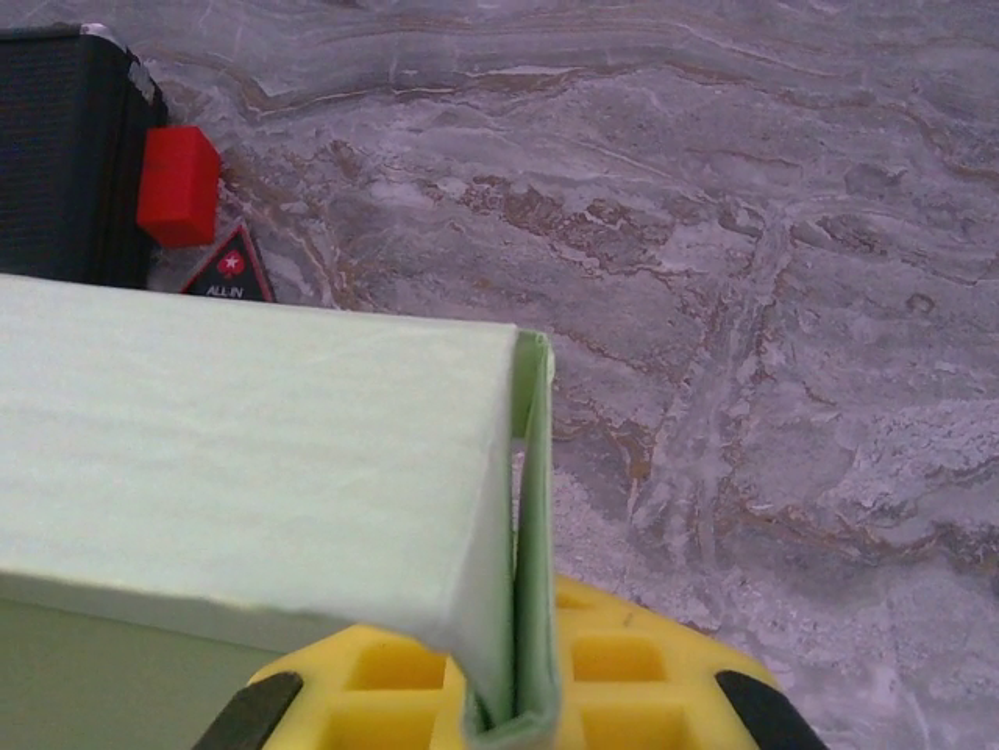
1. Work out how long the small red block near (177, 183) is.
69mm
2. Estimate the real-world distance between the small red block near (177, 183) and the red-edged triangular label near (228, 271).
54mm
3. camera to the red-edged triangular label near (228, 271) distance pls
340mm
